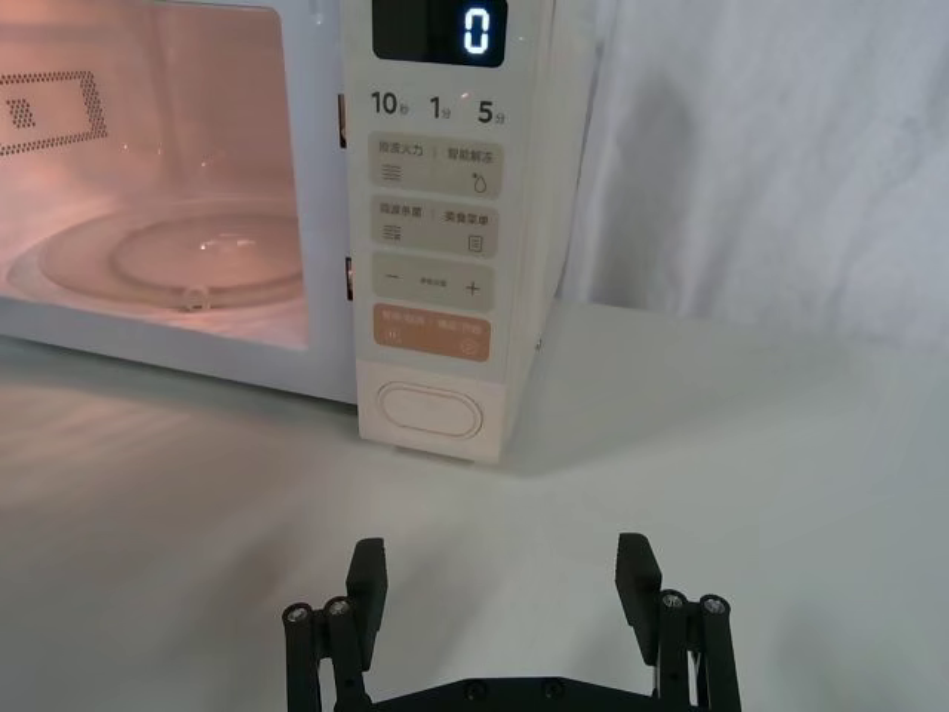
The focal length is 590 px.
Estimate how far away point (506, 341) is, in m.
0.277
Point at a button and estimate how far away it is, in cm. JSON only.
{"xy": [436, 411], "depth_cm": 30.6}
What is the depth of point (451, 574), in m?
0.270
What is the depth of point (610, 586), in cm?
27.0
